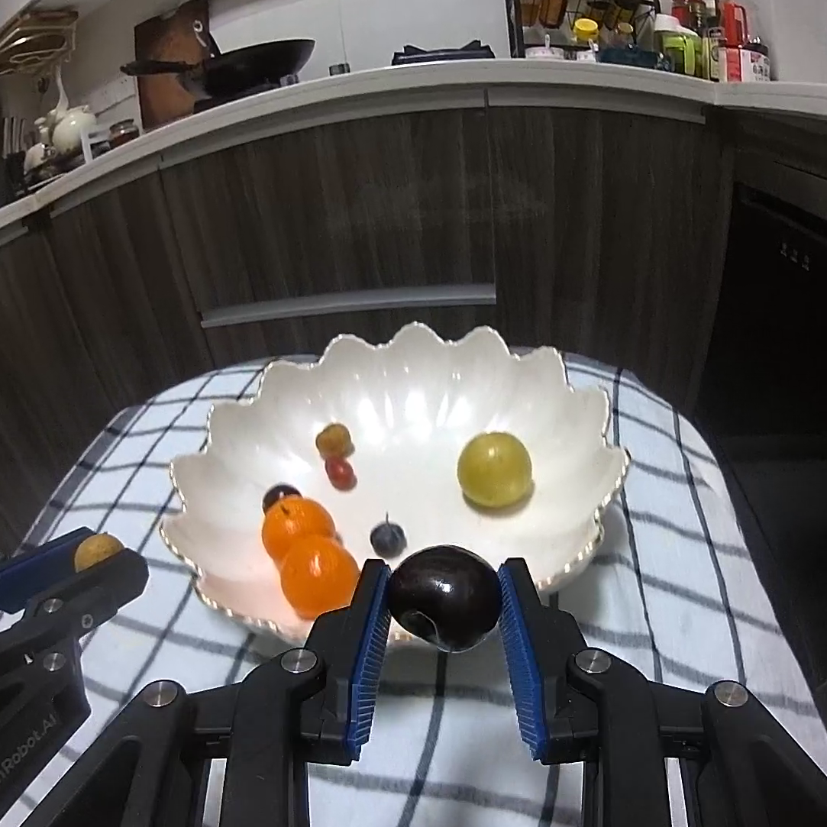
The distance between the lens and the checked cloth is six inches.
The span of the dark glossy plum at 443,592 from edge to edge is one inch.
The estimated distance from the checked cloth at 447,816 to the dark glossy plum at 443,592 is six inches.
